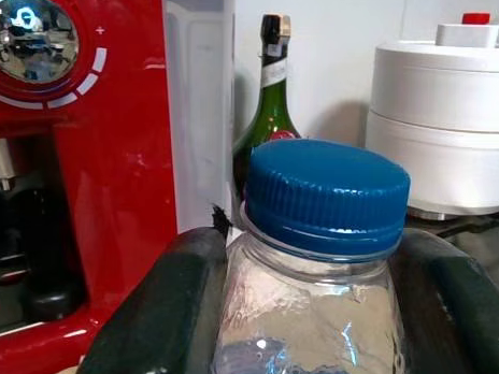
1. Planning a pinch grasp on the blue cap: how wide is it?
I'd put it at 2.9 centimetres.
2. Say the depth of the blue cap.
Its depth is about 7.0 centimetres.
